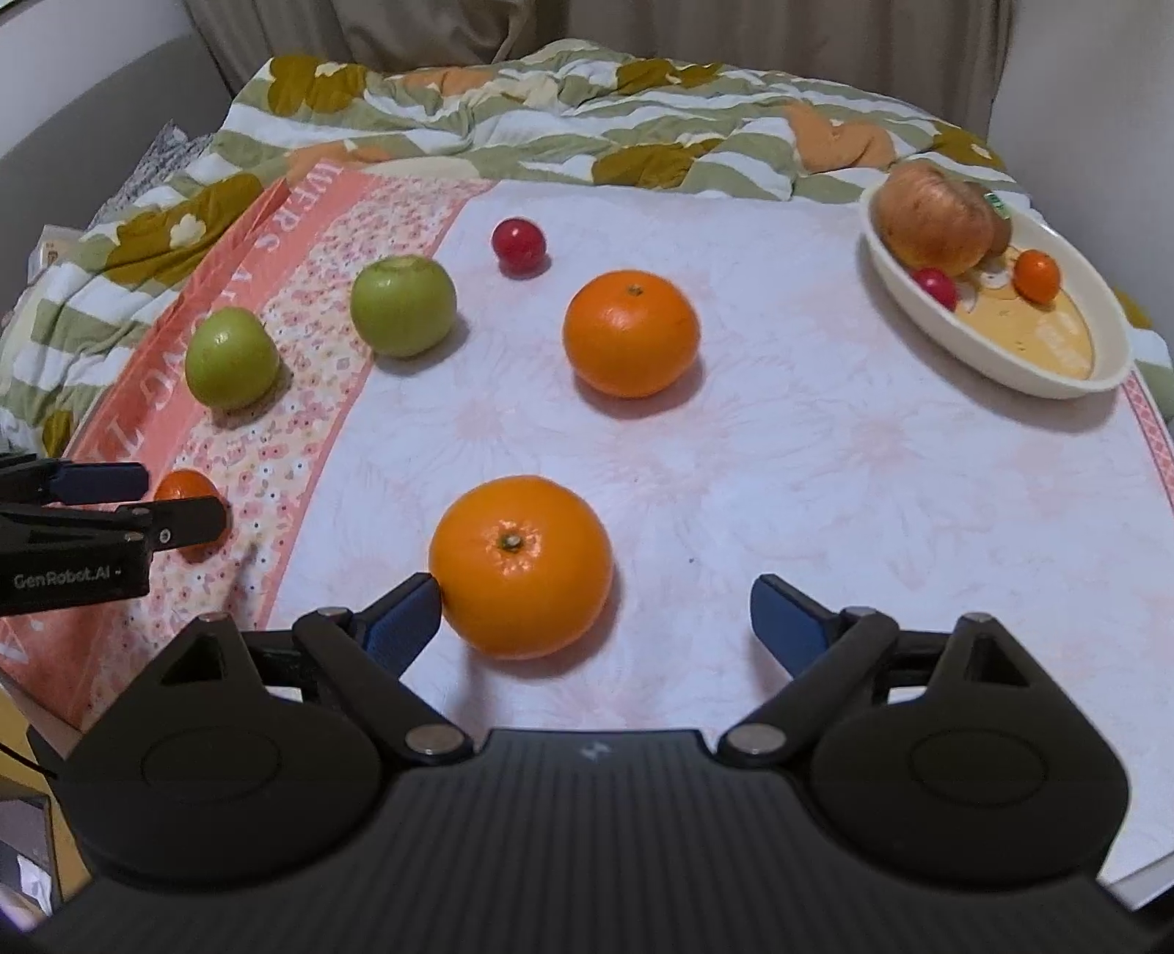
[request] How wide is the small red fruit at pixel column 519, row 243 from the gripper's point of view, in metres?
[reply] 0.027 metres.
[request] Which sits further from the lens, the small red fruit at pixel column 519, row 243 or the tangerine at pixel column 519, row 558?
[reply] The small red fruit.
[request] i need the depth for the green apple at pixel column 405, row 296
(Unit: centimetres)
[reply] 23.2 centimetres.
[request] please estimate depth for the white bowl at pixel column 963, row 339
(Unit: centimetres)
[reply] 21.1 centimetres.
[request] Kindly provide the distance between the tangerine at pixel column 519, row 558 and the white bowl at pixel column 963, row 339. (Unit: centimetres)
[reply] 22.0 centimetres.
